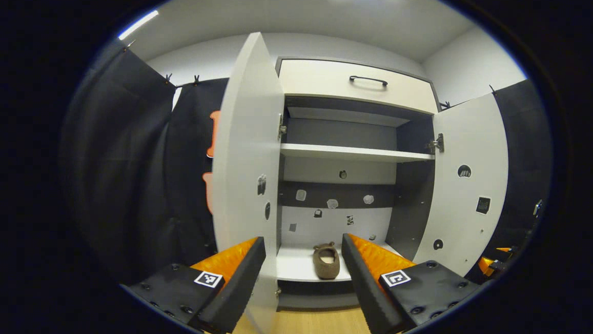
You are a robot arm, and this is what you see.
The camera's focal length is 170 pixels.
(1) Give the depth of point (432,202) relative to the camera. Tell me briefly.
Solution: Close to 37.6 cm.
(2) Guess how far point (183,104) is from the lens. Tell me briefly.
Solution: 84.1 cm or so.
(3) Please tell me the depth of point (197,127) as seen from the camera. Tell me briefly.
Solution: Close to 84.7 cm.
(4) Please report the distance between the lens and point (177,129). Answer in a sentence.
Solution: It's 81.5 cm away.
